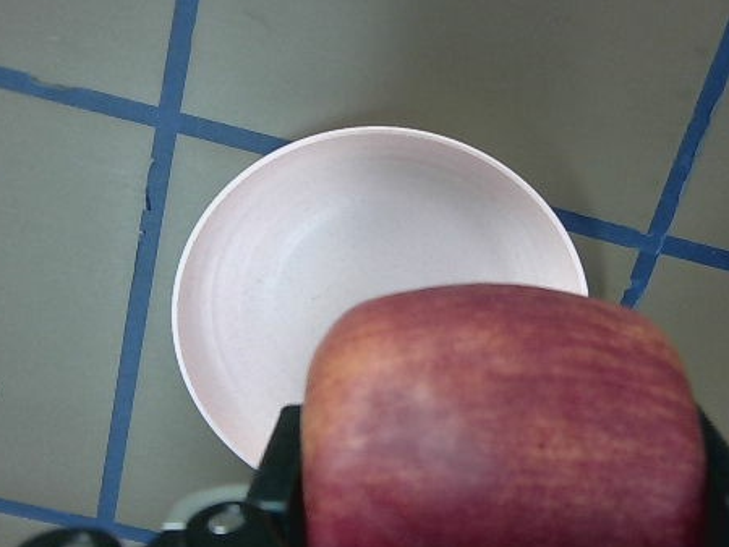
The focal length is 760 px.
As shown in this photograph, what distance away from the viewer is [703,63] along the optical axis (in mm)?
331

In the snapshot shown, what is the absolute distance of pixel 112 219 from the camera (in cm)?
37.9

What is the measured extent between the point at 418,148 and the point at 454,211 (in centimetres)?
4.0

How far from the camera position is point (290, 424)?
0.143 m

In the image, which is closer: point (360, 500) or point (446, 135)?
point (360, 500)

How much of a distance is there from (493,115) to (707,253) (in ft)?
0.416

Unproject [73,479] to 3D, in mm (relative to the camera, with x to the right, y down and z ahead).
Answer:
(-159, 113, 434)

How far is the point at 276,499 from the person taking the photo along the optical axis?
119mm

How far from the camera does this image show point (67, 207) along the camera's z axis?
1.244ft

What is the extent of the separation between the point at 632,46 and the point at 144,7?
0.219 metres

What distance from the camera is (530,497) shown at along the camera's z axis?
112 mm

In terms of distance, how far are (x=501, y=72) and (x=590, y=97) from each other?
0.043 metres

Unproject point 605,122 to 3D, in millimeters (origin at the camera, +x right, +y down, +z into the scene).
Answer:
(112, -71, 343)

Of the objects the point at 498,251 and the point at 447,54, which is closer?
the point at 447,54

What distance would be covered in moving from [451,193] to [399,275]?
0.050 meters

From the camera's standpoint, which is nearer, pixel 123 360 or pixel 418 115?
pixel 418 115

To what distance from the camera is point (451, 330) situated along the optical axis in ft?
0.413

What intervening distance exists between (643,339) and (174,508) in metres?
0.361

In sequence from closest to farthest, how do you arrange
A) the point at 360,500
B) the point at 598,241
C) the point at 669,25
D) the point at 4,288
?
the point at 360,500
the point at 669,25
the point at 598,241
the point at 4,288

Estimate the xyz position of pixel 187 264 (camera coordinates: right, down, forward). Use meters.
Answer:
(-0.080, -0.004, 0.354)

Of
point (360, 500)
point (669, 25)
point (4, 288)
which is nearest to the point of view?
point (360, 500)

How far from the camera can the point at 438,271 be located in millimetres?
370

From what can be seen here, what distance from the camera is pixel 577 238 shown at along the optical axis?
36.3cm
